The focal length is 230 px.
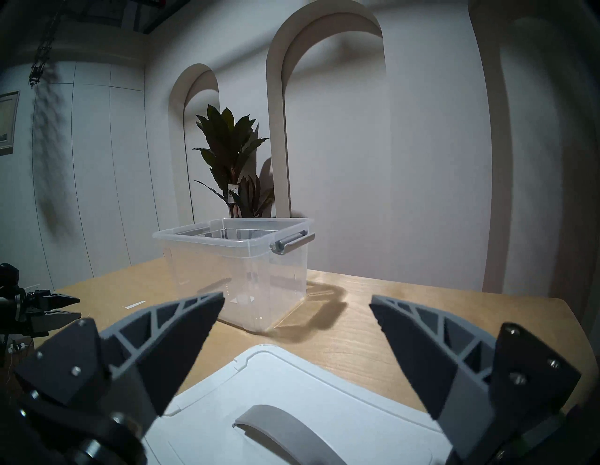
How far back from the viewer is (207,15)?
167.6 centimetres

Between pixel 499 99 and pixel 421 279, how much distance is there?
1137 millimetres

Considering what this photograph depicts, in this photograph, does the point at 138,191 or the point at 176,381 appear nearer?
the point at 176,381

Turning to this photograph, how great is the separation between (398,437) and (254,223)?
0.474 meters

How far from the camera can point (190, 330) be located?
8.0 centimetres

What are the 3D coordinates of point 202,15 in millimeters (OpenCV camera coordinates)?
(-863, -1979, 1697)

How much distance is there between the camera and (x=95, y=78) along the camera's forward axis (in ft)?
5.757

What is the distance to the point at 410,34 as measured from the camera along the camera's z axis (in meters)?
1.028

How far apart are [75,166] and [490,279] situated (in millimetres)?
3426

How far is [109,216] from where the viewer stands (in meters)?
2.125

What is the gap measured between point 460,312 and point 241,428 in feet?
1.248

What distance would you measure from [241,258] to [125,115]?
2.847 m

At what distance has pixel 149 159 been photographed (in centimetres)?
245.0

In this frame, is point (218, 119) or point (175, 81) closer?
point (218, 119)

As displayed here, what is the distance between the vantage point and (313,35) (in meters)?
1.469

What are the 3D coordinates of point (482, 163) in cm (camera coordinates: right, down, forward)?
(92.4, -33.6, 100.5)

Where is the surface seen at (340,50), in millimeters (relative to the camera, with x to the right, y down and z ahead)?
(300, -1228, 1402)

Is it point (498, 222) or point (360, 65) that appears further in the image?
point (360, 65)

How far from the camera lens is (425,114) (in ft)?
3.604

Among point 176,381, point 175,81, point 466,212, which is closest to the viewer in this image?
point 176,381

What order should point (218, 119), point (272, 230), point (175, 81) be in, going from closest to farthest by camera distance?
point (272, 230) < point (218, 119) < point (175, 81)

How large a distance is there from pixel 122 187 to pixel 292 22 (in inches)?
88.05

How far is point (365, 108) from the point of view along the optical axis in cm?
140.2
